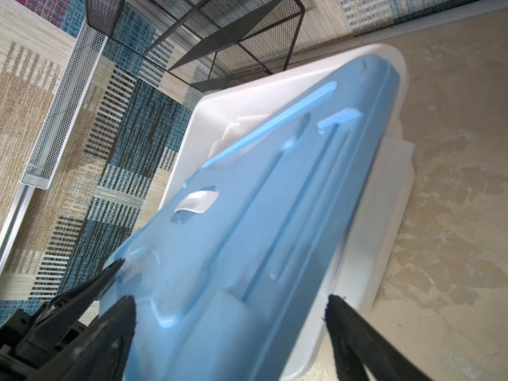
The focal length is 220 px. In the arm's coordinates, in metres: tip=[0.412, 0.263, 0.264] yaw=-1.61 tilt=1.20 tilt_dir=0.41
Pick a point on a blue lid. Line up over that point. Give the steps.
Blue lid: pixel (282, 179)
Spot straight below the gripper: (395, 315)
Gap right in the image: about 0.016 m, after correcting for the viewing angle (in raw pixels, the point is left of the landing spot)
Gap up in the image: about 0.069 m
Image right, in the arm's axes = (cos(yaw), sin(yaw)) = (cos(-1.61), sin(-1.61)) = (-0.039, -0.999)
Image up, in the arm's axes = (-sin(yaw), cos(yaw)) = (0.999, -0.039)
Move = gap right * image right + gap up * image up = 0.016 * (-0.039, -0.999) + 0.069 * (0.999, -0.039) = (0.068, -0.019) m
Goal = tip + move = (0.412, 0.263) + (0.068, -0.019) = (0.480, 0.244) m
Length of the move = sqrt(0.068^2 + (-0.019)^2) = 0.071 m
Lined up before moving (within 0.02 m)? 0.071 >= 0.02, so no
